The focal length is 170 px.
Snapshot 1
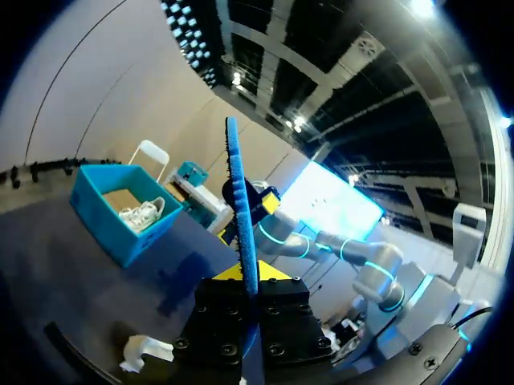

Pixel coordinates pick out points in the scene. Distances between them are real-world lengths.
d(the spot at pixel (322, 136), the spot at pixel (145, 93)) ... 600 centimeters
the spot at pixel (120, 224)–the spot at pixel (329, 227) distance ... 172 centimeters
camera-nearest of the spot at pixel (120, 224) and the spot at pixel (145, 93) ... the spot at pixel (120, 224)
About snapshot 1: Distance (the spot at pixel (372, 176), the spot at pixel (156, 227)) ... 687 centimeters
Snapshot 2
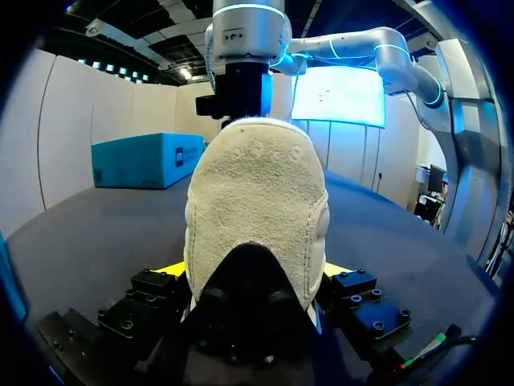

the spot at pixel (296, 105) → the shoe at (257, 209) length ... 198 centimeters
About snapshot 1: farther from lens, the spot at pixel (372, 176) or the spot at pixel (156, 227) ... the spot at pixel (372, 176)
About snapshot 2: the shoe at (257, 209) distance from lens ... 7 centimeters
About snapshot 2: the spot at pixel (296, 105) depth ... 169 centimeters
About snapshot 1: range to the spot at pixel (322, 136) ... 588 centimeters
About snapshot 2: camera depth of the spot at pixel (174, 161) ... 43 centimeters
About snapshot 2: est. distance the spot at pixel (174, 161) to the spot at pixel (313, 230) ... 45 centimeters
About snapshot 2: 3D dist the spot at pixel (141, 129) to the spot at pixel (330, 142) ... 268 centimeters
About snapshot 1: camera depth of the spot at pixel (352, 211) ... 153 centimeters
